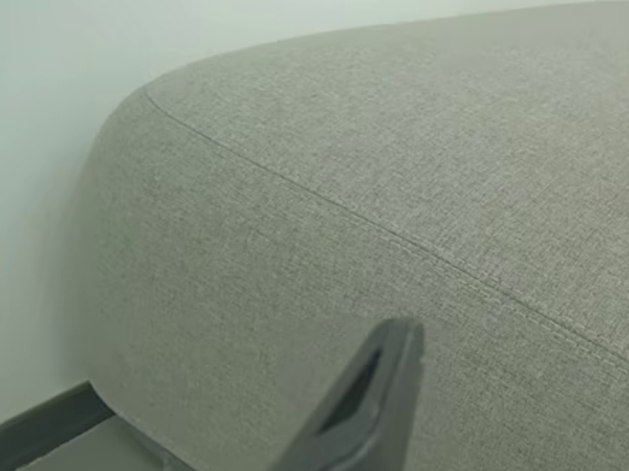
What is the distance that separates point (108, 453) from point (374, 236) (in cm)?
38.4

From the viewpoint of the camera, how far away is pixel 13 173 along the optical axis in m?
0.530

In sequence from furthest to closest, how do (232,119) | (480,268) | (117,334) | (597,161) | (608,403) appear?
(117,334), (232,119), (597,161), (480,268), (608,403)

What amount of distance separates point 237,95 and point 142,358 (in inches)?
7.01

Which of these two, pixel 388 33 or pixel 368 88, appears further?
pixel 388 33

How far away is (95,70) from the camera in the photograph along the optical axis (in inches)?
21.18

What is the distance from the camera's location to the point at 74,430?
649 mm

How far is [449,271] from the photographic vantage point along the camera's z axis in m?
0.336

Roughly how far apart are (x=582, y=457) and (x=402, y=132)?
0.211 m

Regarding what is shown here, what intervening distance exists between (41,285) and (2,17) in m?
0.192

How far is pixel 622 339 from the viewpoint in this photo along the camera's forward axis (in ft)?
0.947

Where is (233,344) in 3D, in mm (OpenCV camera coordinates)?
(-43, 62, 419)

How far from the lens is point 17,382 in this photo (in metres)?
0.602

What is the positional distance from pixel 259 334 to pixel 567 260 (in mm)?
175

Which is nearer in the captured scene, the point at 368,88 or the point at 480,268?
the point at 480,268

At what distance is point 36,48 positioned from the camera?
50.5 centimetres

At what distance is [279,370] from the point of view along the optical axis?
0.399 meters

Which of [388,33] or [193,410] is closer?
[193,410]

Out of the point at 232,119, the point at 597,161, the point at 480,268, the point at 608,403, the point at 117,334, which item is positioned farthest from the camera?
the point at 117,334

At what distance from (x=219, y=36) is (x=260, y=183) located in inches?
8.89

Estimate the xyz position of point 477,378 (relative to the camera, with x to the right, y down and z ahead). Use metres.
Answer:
(0.074, 0.067, 0.317)

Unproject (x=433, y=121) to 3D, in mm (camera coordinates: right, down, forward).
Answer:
(70, -68, 416)

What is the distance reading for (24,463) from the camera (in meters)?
0.624
